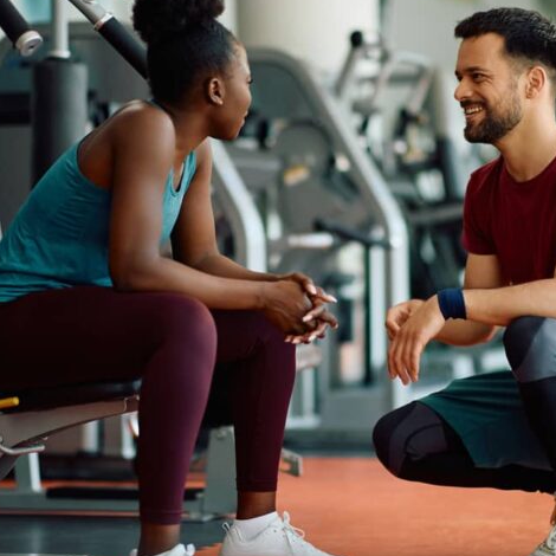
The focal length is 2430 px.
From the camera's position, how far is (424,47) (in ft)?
67.9

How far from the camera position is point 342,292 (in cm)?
1056

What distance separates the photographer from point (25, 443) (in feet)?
12.5

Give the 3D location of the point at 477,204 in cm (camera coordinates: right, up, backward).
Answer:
(35, 13, -420)

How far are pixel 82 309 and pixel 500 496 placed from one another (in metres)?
2.54

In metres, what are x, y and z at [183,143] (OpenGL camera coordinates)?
(-0.15, 0.21, -3.75)

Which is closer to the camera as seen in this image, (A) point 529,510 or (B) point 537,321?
(B) point 537,321

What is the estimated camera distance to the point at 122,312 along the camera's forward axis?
352cm

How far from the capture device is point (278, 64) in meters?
7.96

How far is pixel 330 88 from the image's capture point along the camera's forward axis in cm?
910

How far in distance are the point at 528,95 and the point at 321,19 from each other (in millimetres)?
7038

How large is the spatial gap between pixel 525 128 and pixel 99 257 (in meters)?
0.73

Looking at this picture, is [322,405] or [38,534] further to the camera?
[322,405]

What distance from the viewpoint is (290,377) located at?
393 cm

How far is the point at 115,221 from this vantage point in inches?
139

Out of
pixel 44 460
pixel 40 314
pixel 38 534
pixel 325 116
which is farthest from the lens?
pixel 325 116

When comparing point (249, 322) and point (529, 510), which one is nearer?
point (249, 322)

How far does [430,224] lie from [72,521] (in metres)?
4.33

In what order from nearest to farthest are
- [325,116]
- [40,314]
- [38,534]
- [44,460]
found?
[40,314], [38,534], [44,460], [325,116]

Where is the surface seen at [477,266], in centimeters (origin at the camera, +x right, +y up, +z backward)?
(35, 2, -421)

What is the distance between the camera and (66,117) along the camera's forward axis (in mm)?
5442

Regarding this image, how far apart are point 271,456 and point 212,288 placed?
16.0 inches

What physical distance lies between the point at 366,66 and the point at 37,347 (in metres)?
8.76
